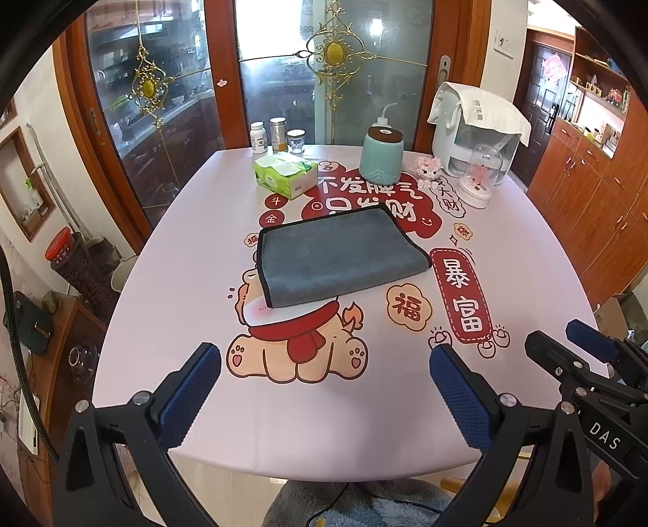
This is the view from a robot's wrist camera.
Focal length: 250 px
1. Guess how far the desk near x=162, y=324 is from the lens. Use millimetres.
369
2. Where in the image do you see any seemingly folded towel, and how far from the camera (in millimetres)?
x=340, y=256, 450 millimeters
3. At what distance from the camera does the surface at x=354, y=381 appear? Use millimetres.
325
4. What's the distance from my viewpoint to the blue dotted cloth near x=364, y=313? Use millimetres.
not in frame
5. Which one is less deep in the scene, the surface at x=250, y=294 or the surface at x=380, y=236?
surface at x=250, y=294
